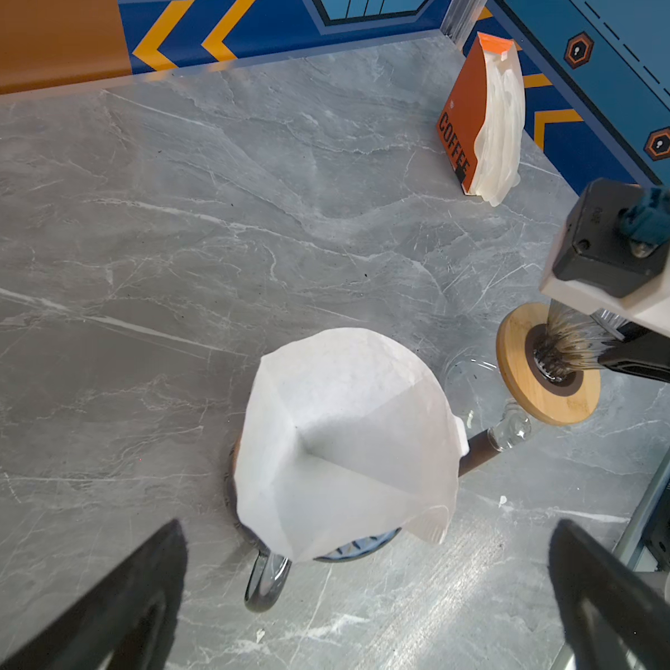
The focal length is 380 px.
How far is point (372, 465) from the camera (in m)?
0.21
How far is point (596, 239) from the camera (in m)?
0.14
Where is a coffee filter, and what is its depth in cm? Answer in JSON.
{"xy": [346, 442], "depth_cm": 23.4}
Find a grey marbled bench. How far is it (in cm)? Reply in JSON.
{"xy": [81, 261], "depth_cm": 33.4}
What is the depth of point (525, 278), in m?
0.53
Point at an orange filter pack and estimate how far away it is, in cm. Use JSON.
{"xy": [486, 121], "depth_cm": 47.9}
